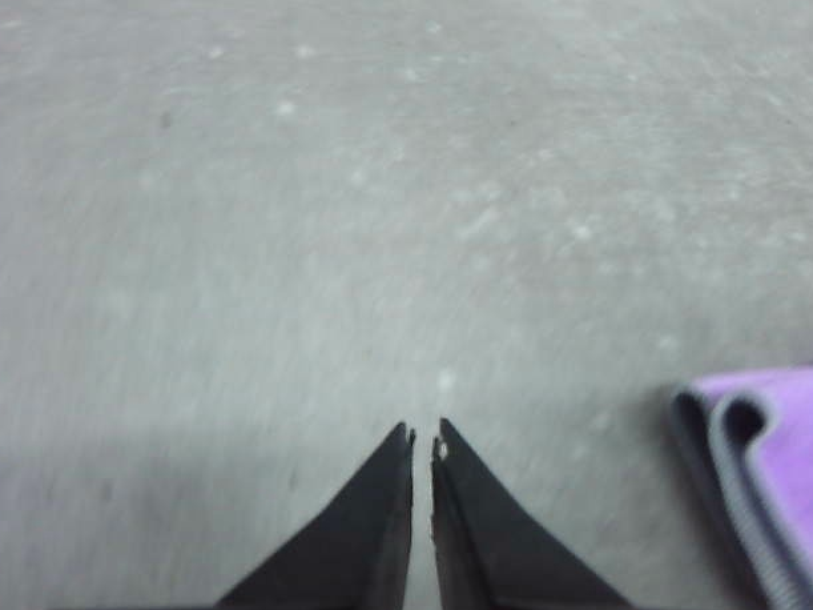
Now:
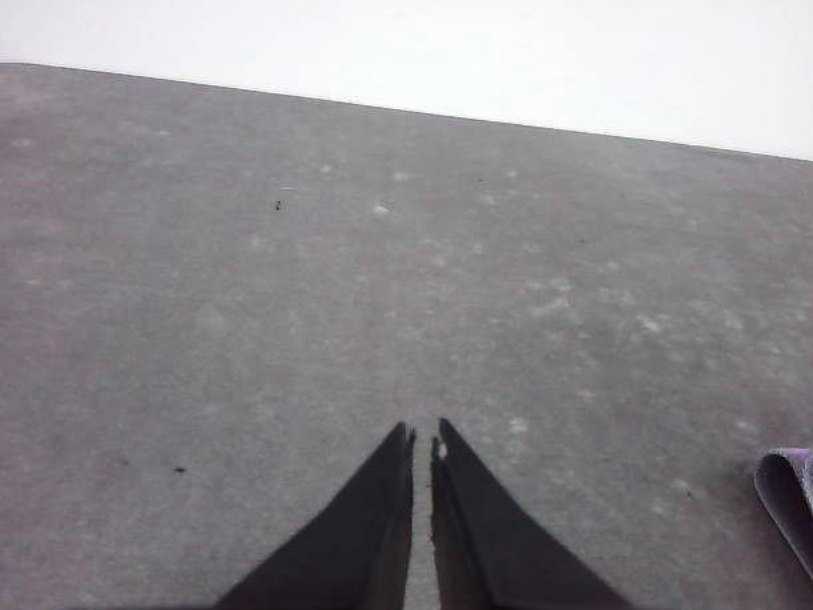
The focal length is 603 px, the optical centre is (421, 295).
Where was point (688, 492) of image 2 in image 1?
[608, 428]
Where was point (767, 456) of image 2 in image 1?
[680, 394]
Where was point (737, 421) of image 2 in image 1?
[660, 338]
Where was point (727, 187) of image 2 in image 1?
[672, 16]
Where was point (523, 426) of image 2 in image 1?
[451, 381]
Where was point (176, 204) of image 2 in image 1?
[46, 137]
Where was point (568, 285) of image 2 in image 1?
[497, 190]
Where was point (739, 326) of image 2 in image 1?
[669, 218]
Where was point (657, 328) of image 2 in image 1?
[587, 234]
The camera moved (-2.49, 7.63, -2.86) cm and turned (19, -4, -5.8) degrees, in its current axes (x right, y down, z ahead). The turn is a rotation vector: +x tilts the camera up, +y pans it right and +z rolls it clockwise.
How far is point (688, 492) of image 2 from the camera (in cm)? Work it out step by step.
In image 1: (608, 428)
Lens distortion: small
With the camera's turn undone = (608, 428) rotated by (-19, 4, 5.8) degrees = (660, 696)
Shift in y = 696 - 492 = 204 px
Pixels from centre = 696 - 295 = 401 px
Depth = (focal length * move down - pixels from centre * move ahead) / shift = (603 * 7.63 - 401 * (-2.86)) / 204 = (4600.89 - (-1146.86)) / 204 = 5747.75 / 204 = 28.2 cm
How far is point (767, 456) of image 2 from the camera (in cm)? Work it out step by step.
In image 1: (680, 394)
Lens distortion: small
With the camera's turn undone = (680, 394) rotated by (-19, 4, 5.8) degrees = (746, 662)
Shift in y = 662 - 456 = 206 px
Pixels from centre = 662 - 295 = 367 px
Depth = (focal length * move down - pixels from centre * move ahead) / shift = (603 * 7.63 - 367 * (-2.86)) / 206 = (4600.89 - (-1049.62)) / 206 = 5650.51 / 206 = 27.4 cm
